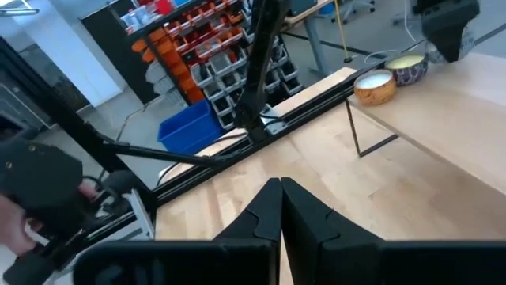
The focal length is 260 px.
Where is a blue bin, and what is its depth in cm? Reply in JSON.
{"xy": [190, 130], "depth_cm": 222.5}
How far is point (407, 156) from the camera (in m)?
0.498
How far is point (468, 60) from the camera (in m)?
0.405
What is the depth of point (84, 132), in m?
0.575
